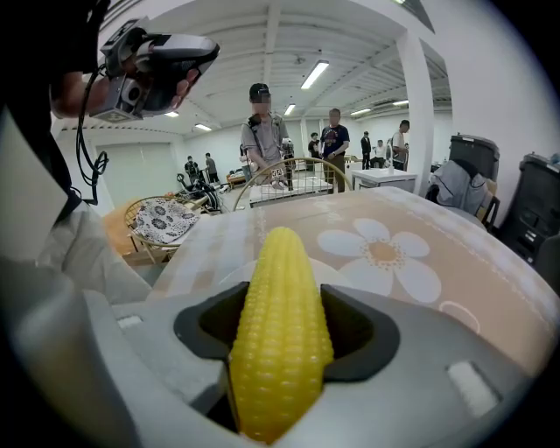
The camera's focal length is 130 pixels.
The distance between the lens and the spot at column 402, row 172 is 120.1 cm.
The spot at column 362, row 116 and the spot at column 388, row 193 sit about 671.0 cm from each other.
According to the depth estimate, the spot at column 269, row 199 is 103.8 cm from the camera.
